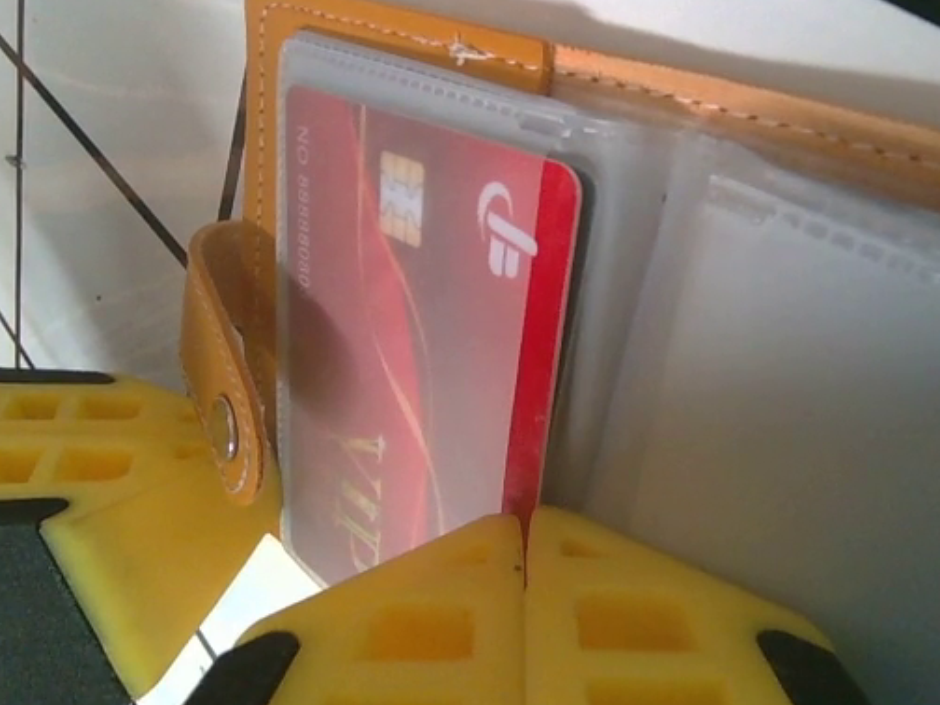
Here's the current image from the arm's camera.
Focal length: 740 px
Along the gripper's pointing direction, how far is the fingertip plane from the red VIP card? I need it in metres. 0.016m
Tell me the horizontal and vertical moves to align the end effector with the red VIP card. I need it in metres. 0.012m to the left and 0.037m up
